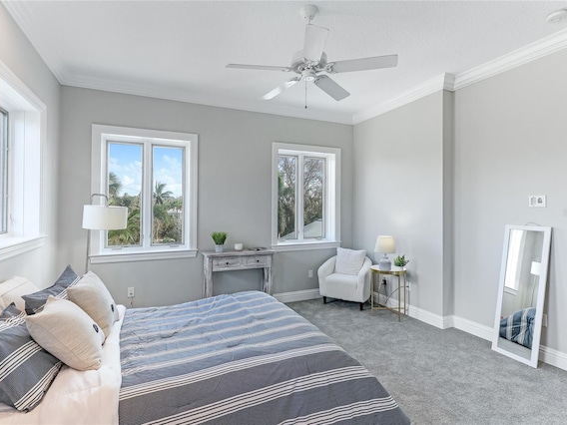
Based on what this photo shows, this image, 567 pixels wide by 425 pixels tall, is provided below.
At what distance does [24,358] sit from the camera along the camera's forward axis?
1319 mm

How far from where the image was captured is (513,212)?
3.18 metres

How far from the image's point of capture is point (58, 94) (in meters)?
3.42

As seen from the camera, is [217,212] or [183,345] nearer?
[183,345]

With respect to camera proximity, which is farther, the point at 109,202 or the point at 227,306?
the point at 109,202

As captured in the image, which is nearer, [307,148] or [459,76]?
[459,76]

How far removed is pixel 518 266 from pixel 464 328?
1.00 m

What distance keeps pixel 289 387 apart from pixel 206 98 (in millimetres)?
3714

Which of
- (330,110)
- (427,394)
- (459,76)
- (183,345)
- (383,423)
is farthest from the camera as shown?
(330,110)

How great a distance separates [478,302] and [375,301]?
1.47 metres

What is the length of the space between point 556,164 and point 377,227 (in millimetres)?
2258

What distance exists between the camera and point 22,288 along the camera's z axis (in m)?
2.03

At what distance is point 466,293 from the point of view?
363 cm

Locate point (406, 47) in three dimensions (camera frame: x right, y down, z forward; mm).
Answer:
(1166, -1566, 2963)

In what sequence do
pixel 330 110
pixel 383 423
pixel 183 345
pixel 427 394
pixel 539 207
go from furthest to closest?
pixel 330 110 → pixel 539 207 → pixel 427 394 → pixel 183 345 → pixel 383 423

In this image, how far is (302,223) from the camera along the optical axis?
503cm

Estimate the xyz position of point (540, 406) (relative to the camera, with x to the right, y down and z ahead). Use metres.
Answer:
(1.83, 1.38, 2.24)

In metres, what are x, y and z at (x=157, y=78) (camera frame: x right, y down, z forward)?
(-1.48, -1.57, 3.62)

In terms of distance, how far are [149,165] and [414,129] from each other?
3517 millimetres

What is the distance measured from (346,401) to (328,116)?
4271mm

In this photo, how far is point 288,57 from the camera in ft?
10.3

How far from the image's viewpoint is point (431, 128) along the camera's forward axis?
386cm

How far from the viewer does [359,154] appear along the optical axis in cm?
512
